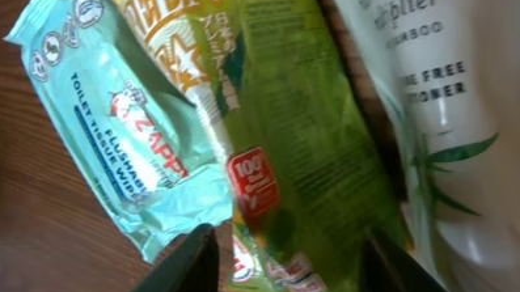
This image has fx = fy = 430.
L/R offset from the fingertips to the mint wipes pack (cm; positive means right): -6.4
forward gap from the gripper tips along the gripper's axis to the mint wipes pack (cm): 7.1
